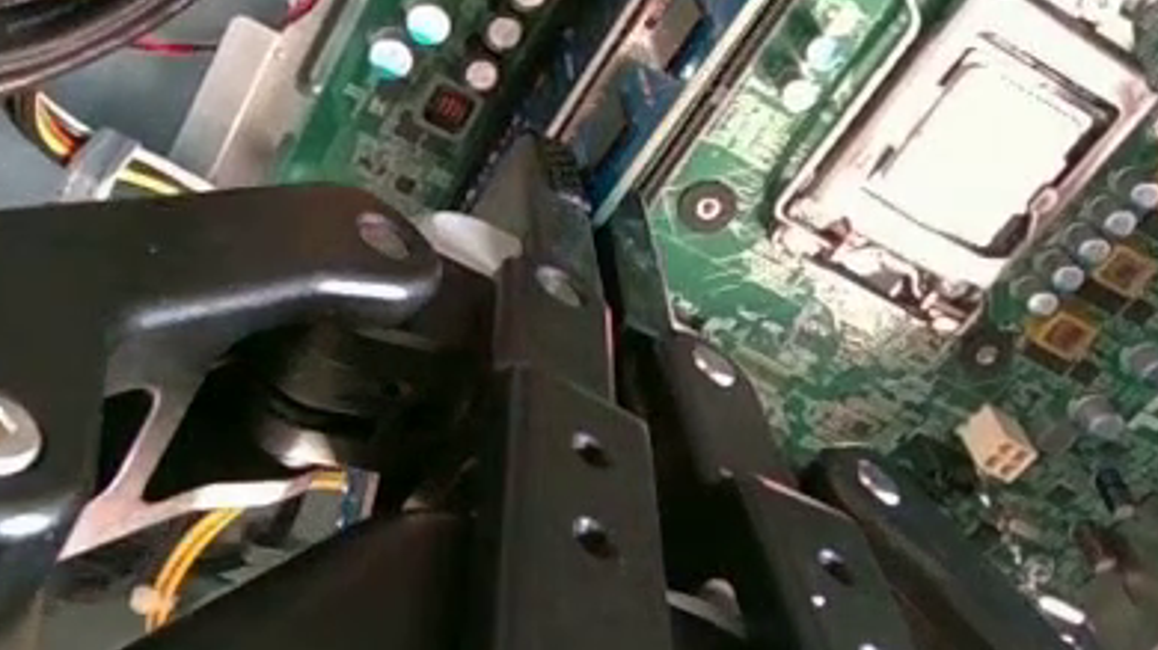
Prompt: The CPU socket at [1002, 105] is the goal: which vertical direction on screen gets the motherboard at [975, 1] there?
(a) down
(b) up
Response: a

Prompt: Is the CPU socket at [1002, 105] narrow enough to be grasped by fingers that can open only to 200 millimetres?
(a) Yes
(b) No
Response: a

